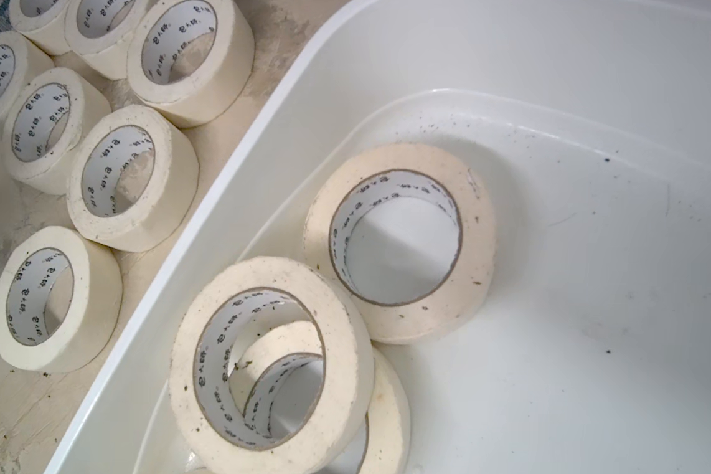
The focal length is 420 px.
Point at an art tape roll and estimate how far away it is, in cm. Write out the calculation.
Location: (406, 170)
Edges: (345, 162), (473, 314)
Apparent size = sqrt((473 - 345)**2 + (314 - 162)**2) = 199 px
Real size ~ 12.1 cm
Depth = focal length * real size / apparent size = 420 * 12.1 / 199 = 25.5 cm
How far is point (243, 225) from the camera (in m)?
0.273
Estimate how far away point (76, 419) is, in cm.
24.7
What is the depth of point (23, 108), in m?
0.440
